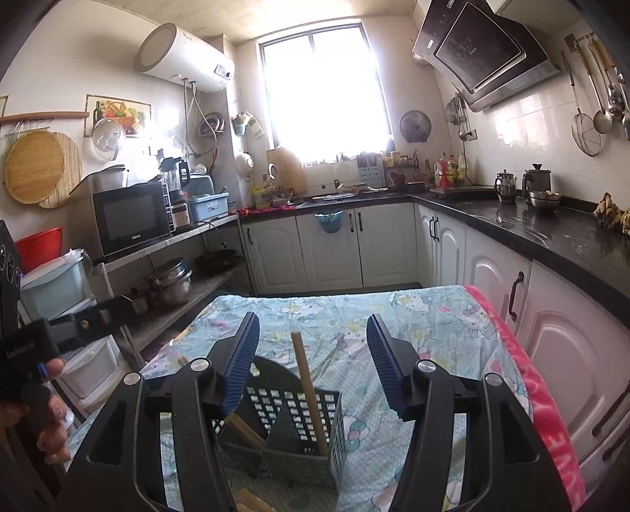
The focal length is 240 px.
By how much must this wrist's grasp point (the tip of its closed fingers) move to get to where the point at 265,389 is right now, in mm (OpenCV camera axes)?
(-52, 103, 100)

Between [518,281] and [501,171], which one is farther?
[501,171]

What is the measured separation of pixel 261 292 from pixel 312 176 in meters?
1.127

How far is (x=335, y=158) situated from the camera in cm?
207.5

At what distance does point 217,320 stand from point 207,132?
1758mm

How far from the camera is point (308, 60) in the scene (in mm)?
1851

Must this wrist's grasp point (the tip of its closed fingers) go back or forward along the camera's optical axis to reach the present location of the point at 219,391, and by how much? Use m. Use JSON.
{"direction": "back", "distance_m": 0.061}

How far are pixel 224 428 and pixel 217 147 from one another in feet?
7.021

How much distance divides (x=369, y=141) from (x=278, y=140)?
0.880 m

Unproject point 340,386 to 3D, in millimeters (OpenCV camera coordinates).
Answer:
(44, 205, 352)

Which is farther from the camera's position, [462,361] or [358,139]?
[358,139]

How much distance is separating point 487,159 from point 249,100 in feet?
7.103

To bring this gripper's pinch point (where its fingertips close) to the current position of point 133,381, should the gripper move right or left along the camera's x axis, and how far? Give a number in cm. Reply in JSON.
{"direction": "left", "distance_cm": 6.4}

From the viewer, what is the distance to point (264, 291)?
6.292 feet

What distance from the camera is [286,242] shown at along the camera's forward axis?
175.4 centimetres

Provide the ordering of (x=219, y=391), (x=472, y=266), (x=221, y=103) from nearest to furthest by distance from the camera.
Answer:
1. (x=219, y=391)
2. (x=472, y=266)
3. (x=221, y=103)

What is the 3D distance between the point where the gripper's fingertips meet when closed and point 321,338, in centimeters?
38.0

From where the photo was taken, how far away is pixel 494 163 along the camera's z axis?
1137 millimetres

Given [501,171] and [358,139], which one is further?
[358,139]

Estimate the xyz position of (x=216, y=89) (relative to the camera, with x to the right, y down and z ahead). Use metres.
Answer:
(-0.855, -1.504, 1.623)

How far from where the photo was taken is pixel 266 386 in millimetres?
227

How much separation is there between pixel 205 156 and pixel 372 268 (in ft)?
5.399

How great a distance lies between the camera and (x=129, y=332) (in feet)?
2.415

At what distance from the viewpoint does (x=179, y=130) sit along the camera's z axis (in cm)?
153.4

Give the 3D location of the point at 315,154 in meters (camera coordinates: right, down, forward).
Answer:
(0.020, -0.975, 2.119)

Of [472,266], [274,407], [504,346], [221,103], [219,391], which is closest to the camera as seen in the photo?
[219,391]

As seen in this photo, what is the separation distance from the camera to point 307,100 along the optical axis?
1.985 m
